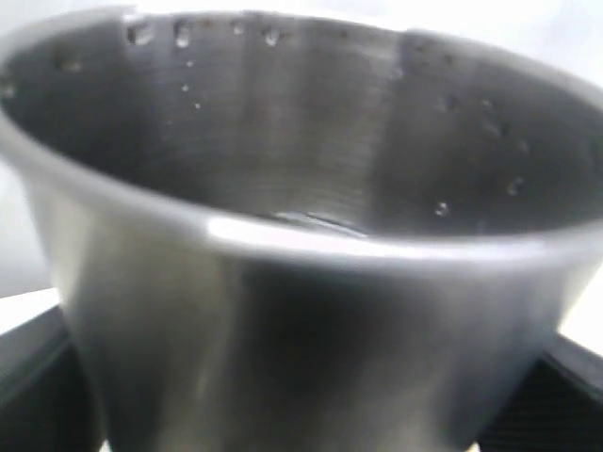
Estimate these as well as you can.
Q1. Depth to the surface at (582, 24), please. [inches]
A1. 12.1 inches

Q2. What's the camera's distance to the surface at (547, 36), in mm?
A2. 299 millimetres

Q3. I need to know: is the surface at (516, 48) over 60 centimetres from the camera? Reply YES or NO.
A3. NO

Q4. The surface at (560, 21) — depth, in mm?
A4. 297 millimetres

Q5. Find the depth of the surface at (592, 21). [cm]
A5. 30.9 centimetres

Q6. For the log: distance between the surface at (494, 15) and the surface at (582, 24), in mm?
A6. 81 millimetres

